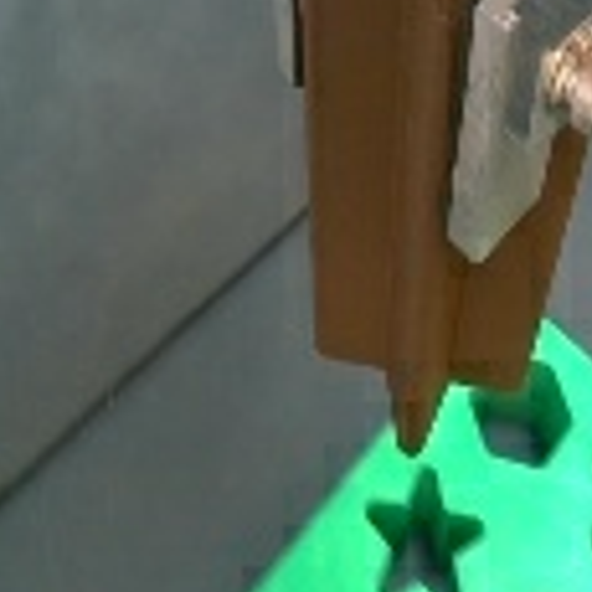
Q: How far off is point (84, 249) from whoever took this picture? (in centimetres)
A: 48.4 centimetres
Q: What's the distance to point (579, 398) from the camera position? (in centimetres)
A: 40.9 centimetres
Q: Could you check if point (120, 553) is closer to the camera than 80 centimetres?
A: Yes
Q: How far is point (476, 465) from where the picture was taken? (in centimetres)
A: 39.6 centimetres
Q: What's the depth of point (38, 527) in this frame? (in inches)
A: 17.7 inches
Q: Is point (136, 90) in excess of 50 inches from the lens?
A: No
